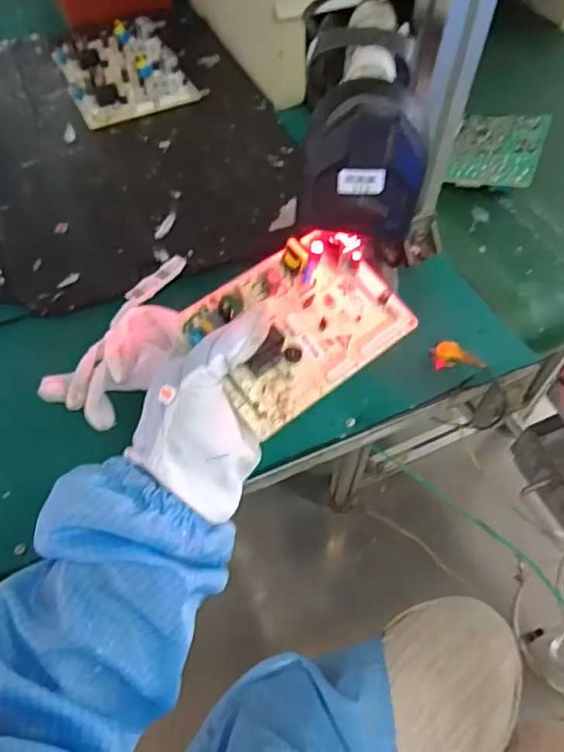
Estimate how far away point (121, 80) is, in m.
0.698
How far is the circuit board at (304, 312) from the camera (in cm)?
36.5
